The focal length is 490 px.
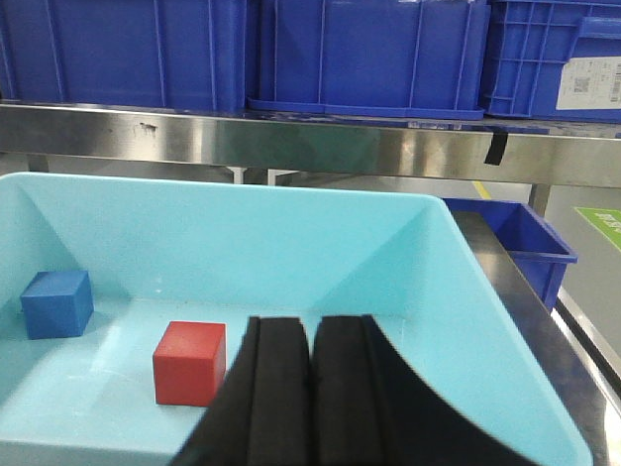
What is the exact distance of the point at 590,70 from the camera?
2.444 ft

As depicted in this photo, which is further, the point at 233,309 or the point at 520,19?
the point at 520,19

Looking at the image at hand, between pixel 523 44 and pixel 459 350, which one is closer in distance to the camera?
pixel 459 350

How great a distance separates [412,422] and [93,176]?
33.6 centimetres

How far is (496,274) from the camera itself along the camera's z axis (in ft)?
1.548

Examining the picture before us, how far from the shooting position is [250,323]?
0.109m

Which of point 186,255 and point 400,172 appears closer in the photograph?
point 186,255

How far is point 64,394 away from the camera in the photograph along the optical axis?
297 mm

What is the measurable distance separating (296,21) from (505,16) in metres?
0.302

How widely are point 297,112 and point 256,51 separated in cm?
10.8

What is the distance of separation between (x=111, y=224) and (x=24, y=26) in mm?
413

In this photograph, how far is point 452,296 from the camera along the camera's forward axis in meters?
0.289

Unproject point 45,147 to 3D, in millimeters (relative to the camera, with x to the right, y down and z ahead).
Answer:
(-322, -104, 596)

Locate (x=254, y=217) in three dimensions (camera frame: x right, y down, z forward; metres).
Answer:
(-0.041, -0.011, 0.362)

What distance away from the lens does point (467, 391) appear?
24.8 cm

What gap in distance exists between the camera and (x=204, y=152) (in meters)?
0.582

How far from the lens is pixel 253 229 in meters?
0.365
